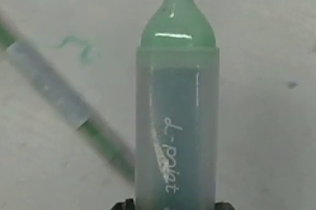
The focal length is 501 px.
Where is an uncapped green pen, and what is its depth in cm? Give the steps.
Position in the image: (175, 114)
Edge pixels: (135, 136), (217, 138)
Size in the image = sqrt((217 - 135)**2 + (138 - 136)**2) = 82 px
True size ~ 2.1 cm
Depth = focal length * true size / size in the image = 501 * 2.1 / 82 = 12.8 cm
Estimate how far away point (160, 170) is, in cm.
12.3
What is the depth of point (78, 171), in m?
0.234
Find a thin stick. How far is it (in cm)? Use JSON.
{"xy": [48, 81], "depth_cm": 22.9}
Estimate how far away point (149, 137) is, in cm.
12.5
